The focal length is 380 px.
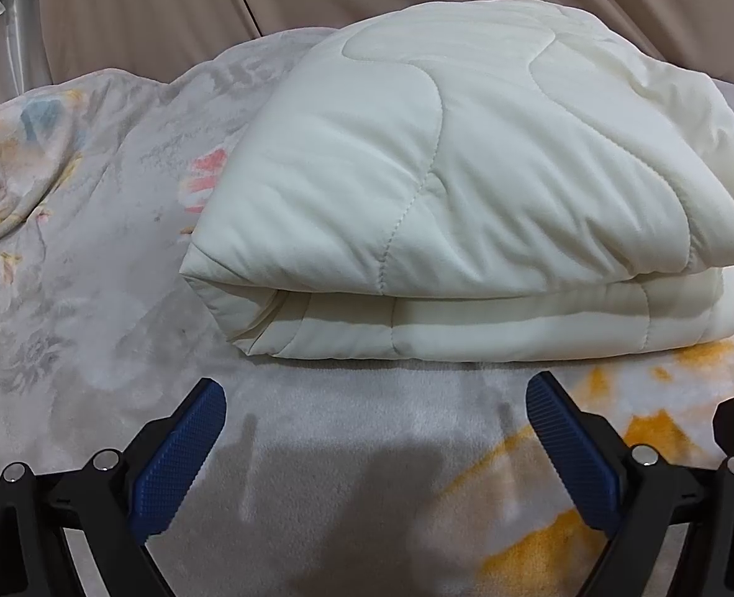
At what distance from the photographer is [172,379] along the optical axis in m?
0.171

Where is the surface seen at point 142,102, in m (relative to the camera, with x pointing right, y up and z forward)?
(-0.351, 0.294, 0.459)

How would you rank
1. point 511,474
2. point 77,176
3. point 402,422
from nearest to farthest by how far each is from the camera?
point 511,474
point 402,422
point 77,176

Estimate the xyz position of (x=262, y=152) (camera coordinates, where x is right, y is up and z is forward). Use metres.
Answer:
(-0.040, 0.054, 0.133)

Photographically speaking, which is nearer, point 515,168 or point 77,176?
point 515,168

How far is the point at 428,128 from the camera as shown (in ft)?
0.376

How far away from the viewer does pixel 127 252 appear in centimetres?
26.7

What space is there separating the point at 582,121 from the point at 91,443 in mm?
249

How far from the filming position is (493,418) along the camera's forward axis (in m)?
0.141

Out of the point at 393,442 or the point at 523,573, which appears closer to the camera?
the point at 523,573

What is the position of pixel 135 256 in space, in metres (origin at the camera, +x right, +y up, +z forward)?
(-0.182, 0.030, 0.260)

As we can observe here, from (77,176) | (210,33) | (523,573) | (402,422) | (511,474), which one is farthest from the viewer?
(210,33)

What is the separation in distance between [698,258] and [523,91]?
86 millimetres

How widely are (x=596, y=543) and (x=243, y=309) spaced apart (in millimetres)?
161

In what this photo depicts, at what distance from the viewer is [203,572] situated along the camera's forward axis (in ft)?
0.343

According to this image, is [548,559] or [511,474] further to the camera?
[511,474]

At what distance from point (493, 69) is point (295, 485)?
172 mm

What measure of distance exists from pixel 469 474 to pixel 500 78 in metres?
0.144

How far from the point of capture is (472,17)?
154mm

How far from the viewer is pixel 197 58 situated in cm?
47.2

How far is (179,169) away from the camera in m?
0.341

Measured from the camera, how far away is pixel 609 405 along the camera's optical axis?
13.2 centimetres

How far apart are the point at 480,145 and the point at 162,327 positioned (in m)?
0.189
